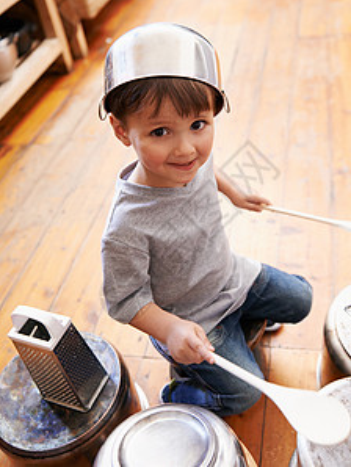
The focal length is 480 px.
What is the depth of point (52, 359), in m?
0.792
